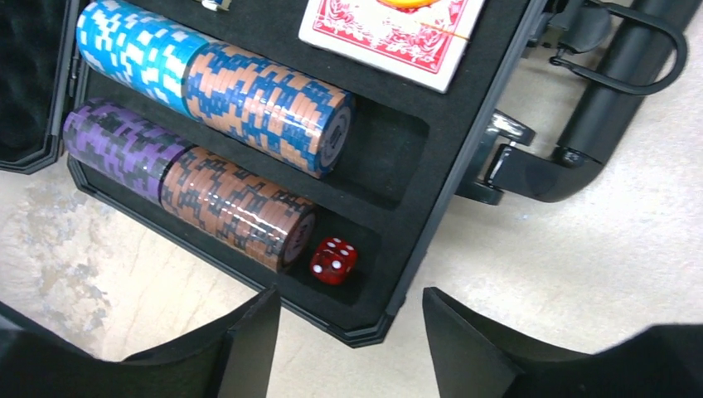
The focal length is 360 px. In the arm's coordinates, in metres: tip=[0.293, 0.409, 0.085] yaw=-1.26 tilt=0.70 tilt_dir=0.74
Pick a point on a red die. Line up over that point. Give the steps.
Red die: at (332, 261)
Where the gripper would land: (366, 277)
Offset right in the image: about -0.018 m
Offset up in the image: about 0.005 m
Image right, in the arm's axes = (cos(yaw), sin(yaw)) = (cos(-1.26), sin(-1.26)) = (0.306, -0.952)
Image up, in the arm's axes = (-sin(yaw), cos(yaw)) = (0.952, 0.306)
Move = offset right * image right + offset up * image up = -0.018 * (0.306, -0.952) + 0.005 * (0.952, 0.306) = (-0.001, 0.019) m
Goal = tip + move = (0.293, 0.409) + (-0.001, 0.019) = (0.292, 0.428) m
Distance to move = sqrt((-0.001)^2 + 0.019^2) = 0.019 m
Lined up to begin with (within 0.02 m)? 0.019 < 0.02, so yes
